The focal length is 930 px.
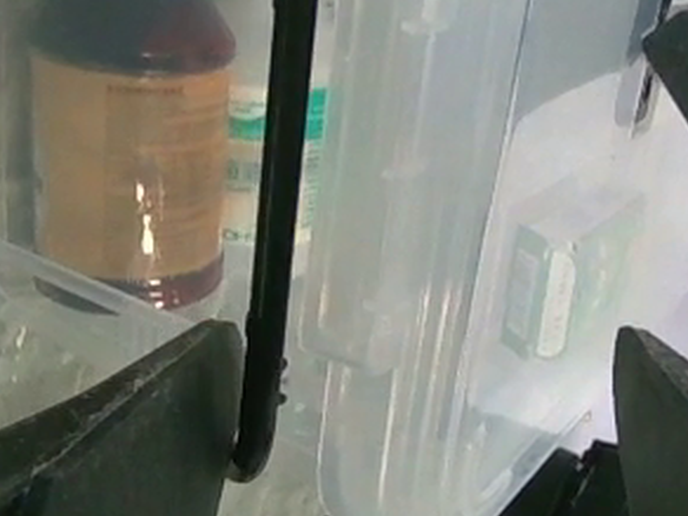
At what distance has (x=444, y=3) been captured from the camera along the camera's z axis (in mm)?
127

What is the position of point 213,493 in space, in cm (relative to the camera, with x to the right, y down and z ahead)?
(-1.8, 3.3, 13.5)

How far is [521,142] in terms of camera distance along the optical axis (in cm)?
15.1

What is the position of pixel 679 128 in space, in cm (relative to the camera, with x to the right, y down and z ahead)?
(8.7, -3.4, 23.0)

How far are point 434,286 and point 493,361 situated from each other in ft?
0.10

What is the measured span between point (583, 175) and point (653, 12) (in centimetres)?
3.7

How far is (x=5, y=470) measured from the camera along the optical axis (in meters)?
0.09

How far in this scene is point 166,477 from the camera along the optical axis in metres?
0.11

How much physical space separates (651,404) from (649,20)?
9.7 centimetres

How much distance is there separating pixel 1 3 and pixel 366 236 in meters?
0.12

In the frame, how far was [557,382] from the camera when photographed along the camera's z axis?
0.21 metres

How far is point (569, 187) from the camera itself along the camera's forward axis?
0.18m

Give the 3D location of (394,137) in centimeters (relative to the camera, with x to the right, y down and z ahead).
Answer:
(0.8, -1.8, 13.5)

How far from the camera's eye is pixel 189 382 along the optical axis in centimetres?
12.3

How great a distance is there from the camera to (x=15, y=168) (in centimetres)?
22.7

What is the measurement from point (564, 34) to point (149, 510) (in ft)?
0.32

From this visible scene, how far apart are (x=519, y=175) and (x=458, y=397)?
0.131 ft

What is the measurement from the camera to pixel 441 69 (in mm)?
132
